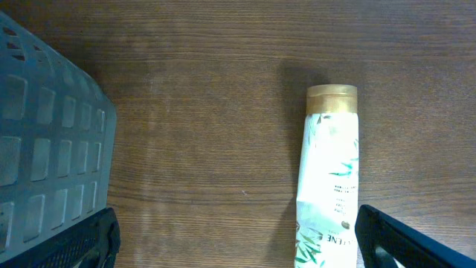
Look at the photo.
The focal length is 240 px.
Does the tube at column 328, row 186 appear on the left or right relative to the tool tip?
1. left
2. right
2.

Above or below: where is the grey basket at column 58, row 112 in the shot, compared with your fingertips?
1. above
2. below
1.

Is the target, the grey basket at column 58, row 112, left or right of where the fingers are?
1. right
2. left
2.

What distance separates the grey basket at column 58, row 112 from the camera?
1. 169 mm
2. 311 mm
1.

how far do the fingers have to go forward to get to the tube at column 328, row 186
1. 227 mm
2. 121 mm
2.

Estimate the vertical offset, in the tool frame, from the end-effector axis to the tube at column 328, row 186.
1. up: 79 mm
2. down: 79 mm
2.

